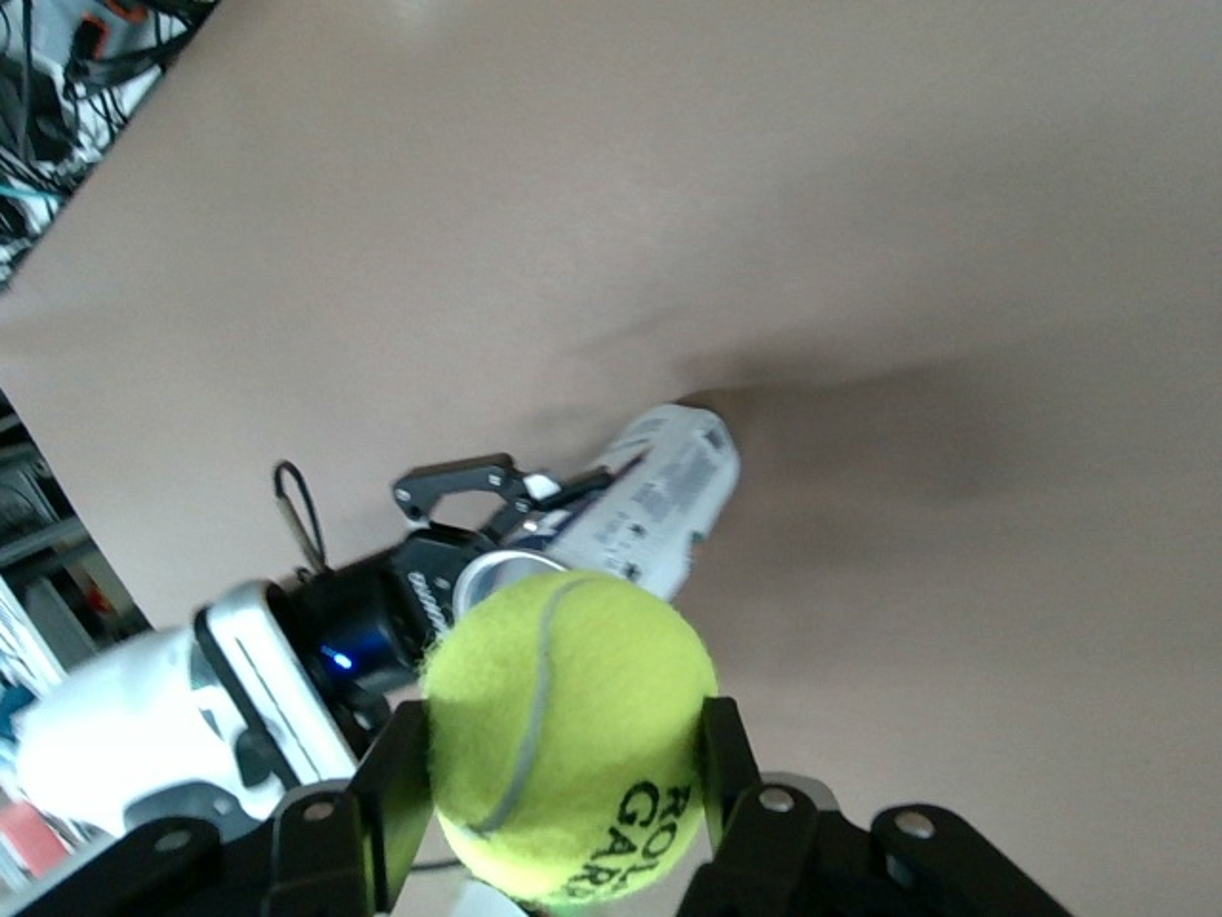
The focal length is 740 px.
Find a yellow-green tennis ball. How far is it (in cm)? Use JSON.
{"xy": [569, 682], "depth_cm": 13.0}
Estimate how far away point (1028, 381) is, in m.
0.36
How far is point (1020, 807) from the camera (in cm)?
45.9
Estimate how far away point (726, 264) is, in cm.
41.2
